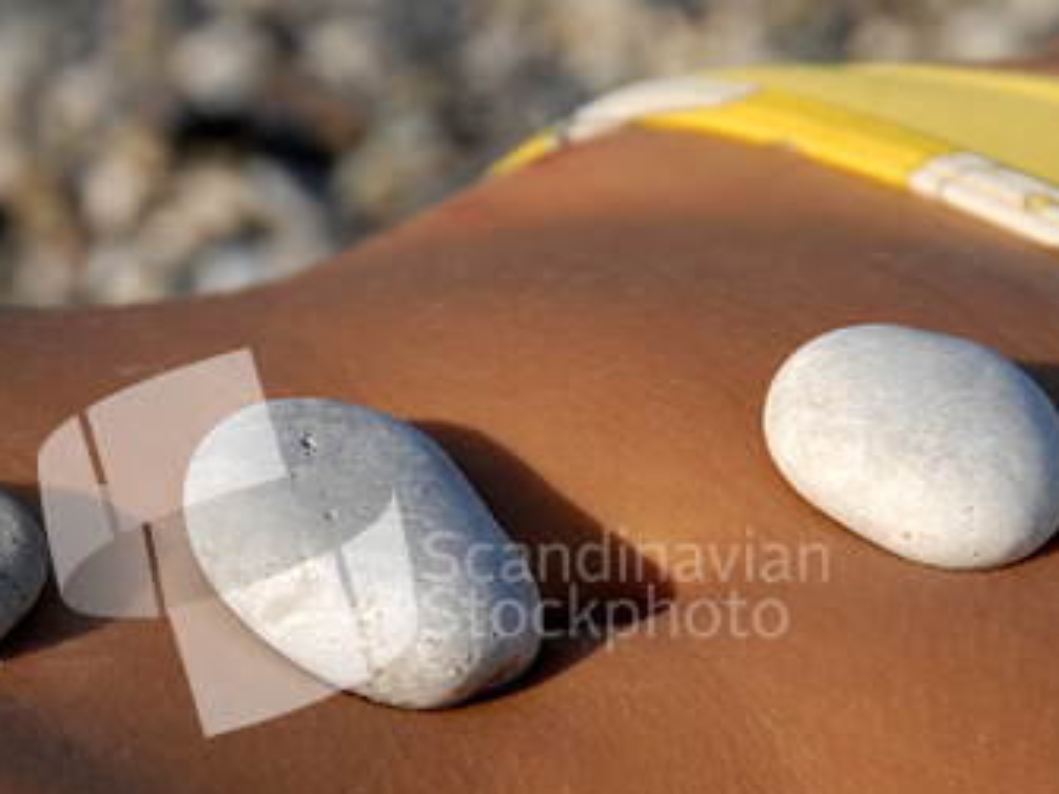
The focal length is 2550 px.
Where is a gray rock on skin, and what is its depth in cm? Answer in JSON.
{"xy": [361, 552], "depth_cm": 40.8}
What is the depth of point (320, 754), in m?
0.38
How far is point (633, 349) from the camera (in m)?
0.47
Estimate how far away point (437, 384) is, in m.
0.47
